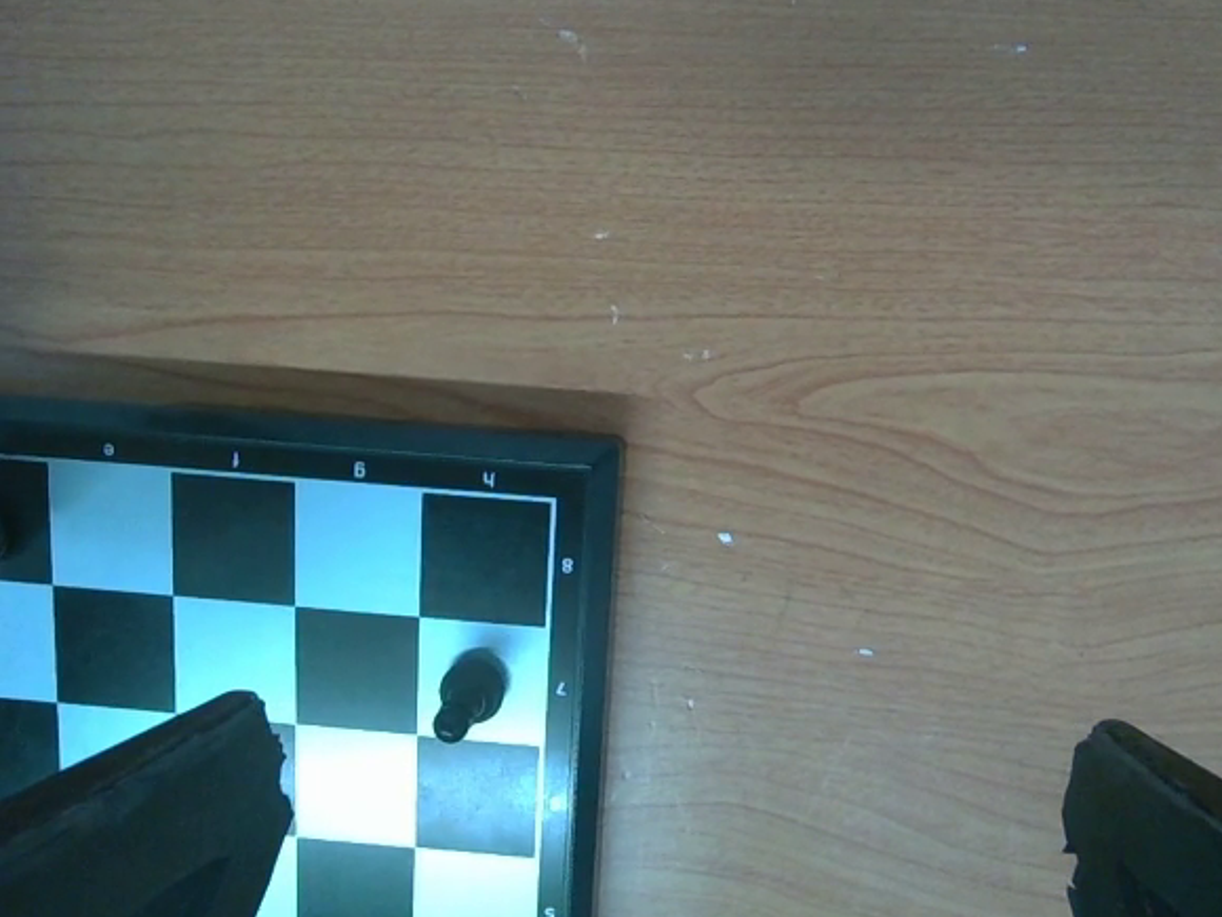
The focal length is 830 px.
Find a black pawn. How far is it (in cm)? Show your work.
Location: (475, 679)
Edge pixels: (447, 675), (488, 717)
Span in pixels = √((488 − 447)² + (717 − 675)²) = 59 px
Real span ≈ 1.5 cm
Depth = focal length × real span / span in pixels = 830 × 1.5 / 59 = 21.1 cm
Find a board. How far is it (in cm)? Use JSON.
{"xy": [312, 563], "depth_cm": 20.3}
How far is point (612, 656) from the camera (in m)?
0.216
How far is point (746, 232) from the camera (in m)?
0.203
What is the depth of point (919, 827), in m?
0.225
